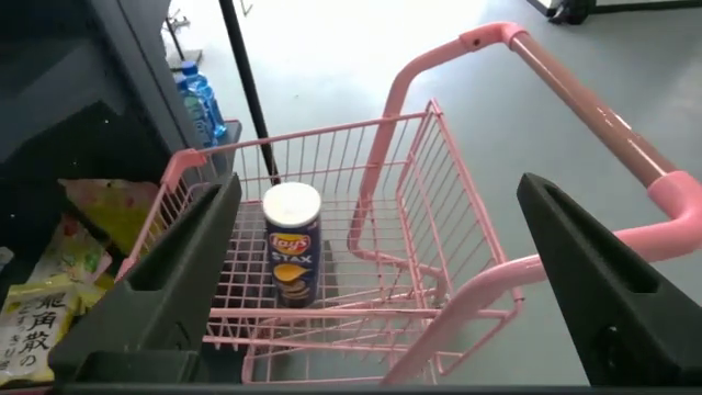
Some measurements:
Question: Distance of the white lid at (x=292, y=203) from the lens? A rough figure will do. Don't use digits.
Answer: four hundred eight millimetres

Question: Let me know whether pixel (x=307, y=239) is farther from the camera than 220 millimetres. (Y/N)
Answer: Y

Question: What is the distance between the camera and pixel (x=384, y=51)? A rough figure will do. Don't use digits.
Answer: two thousand three hundred twenty-two millimetres

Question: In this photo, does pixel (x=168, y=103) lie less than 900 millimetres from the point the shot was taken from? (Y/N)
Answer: Y

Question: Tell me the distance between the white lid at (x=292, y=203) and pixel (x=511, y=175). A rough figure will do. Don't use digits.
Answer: one thousand three hundred ninety-five millimetres

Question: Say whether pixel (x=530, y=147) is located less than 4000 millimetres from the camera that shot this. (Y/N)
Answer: Y

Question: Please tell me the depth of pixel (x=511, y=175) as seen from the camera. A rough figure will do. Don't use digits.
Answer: one thousand five hundred sixty-three millimetres

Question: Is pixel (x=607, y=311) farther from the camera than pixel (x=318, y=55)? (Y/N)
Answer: N

